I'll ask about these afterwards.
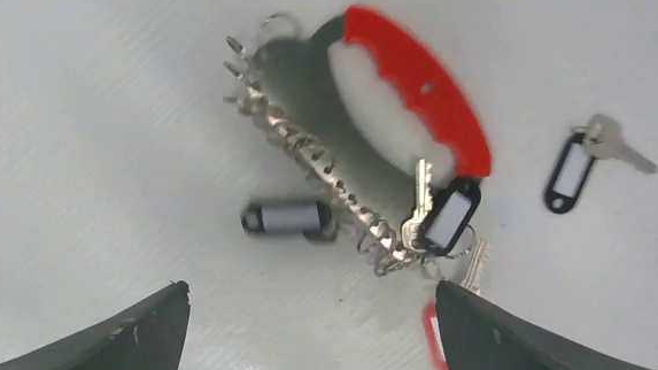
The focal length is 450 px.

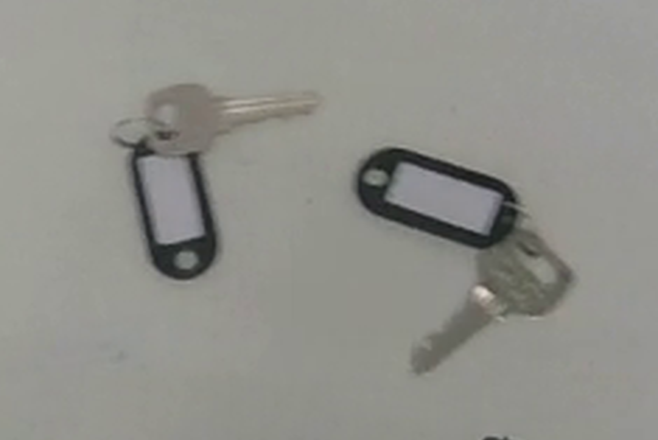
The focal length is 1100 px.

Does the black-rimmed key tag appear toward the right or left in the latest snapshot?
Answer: right
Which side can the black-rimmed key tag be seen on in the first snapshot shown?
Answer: right
